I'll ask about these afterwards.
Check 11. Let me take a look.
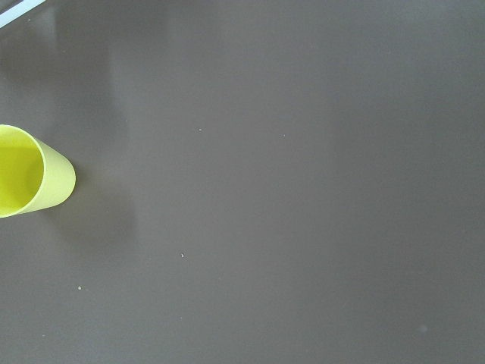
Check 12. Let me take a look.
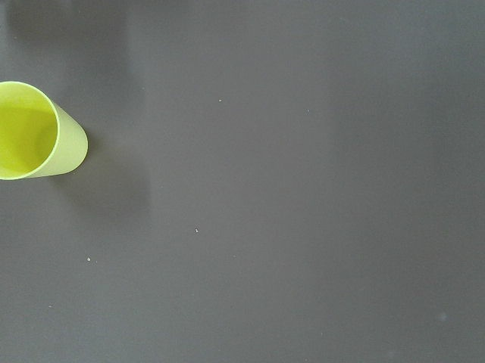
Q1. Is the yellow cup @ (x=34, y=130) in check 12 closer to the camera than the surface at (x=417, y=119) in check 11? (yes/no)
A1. yes

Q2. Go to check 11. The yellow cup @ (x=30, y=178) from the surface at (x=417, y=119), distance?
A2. 414 millimetres

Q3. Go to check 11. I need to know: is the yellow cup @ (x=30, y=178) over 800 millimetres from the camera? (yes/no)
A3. no

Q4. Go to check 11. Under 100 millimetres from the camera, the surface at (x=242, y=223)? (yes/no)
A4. no

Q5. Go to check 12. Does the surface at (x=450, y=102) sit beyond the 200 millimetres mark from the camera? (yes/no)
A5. yes

